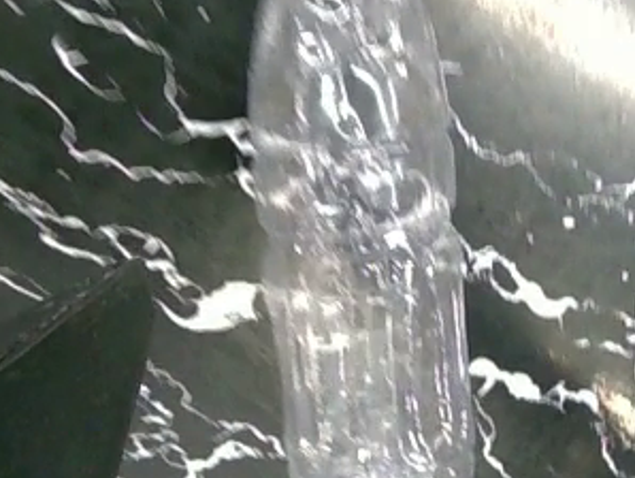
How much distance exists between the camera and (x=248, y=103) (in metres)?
0.296

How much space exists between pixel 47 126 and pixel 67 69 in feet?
0.071

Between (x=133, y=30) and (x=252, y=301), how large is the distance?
0.344ft

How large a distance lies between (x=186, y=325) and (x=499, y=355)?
0.382 ft

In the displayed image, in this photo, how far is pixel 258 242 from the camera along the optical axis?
306 millimetres

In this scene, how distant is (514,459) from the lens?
1.046 ft

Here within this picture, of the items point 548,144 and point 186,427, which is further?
point 186,427

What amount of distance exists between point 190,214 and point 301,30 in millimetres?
77

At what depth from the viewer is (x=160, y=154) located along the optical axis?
0.302m

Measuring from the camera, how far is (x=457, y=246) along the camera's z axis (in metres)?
0.301

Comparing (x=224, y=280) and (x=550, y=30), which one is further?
(x=224, y=280)

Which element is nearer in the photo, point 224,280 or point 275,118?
point 275,118

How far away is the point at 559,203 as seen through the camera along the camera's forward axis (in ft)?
0.972

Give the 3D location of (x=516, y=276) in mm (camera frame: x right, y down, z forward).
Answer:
(74, 14, 303)

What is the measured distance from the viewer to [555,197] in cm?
29.6

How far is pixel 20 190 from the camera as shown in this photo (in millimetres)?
308

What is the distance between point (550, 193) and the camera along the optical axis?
29.5cm

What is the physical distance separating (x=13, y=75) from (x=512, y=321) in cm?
19.9

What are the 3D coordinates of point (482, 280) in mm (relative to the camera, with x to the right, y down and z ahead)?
(61, 15, 304)

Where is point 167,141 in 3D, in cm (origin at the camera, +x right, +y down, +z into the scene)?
(-5.2, -3.5, 30.0)

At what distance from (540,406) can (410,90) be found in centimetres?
13.0
